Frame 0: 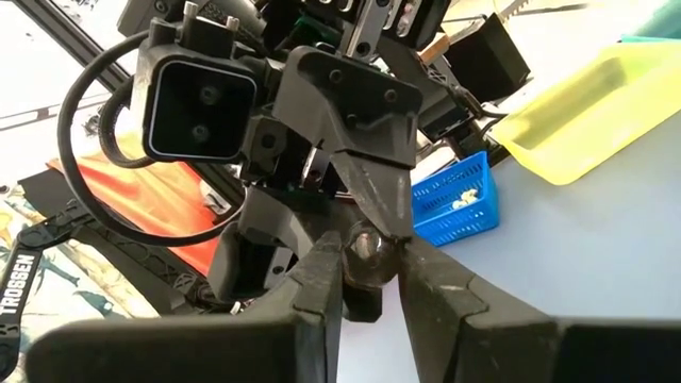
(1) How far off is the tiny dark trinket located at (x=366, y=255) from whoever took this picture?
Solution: 9.6cm
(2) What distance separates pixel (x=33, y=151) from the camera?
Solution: 222.0cm
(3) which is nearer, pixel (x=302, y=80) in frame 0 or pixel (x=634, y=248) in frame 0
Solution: Pixel (x=302, y=80) in frame 0
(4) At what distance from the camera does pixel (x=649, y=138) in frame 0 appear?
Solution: 38.1cm
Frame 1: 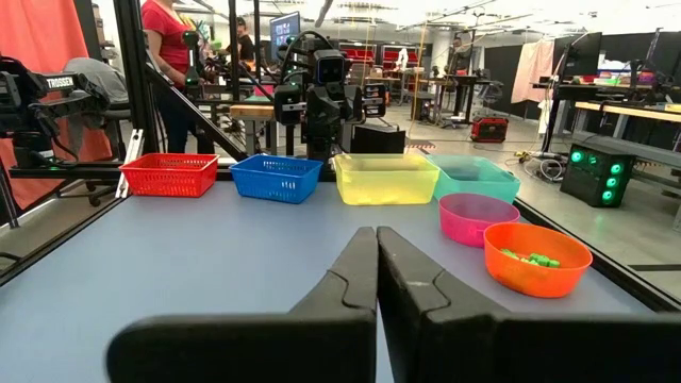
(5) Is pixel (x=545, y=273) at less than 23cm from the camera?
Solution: No
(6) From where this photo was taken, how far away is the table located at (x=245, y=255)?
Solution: 45.2cm
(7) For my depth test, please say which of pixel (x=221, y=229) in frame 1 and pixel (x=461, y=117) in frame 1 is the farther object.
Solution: Pixel (x=461, y=117) in frame 1
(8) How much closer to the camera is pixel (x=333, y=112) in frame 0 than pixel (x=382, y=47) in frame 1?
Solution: 493.4cm
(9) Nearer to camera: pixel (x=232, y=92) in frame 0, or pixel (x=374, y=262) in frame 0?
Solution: Pixel (x=374, y=262) in frame 0
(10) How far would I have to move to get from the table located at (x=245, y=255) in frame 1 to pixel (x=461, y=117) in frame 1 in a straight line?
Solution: 578.3cm
